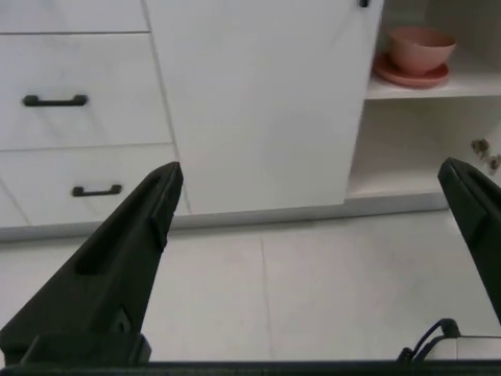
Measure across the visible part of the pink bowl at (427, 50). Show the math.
Actual span ~ 12.6 cm
Edge pixels: (390, 50), (452, 50)
Span in pixels = 452 - 390 = 62 px
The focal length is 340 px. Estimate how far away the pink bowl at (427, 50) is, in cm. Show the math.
Distance = focal length * actual span / span in pixels = 340 * 12.6 / 62 = 69.1 cm
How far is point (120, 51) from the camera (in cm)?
57.3
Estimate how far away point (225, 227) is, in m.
0.927
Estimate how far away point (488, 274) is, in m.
0.100
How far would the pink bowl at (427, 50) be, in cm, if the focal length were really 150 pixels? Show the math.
Distance = focal length * actual span / span in pixels = 150 * 12.6 / 62 = 30.5 cm
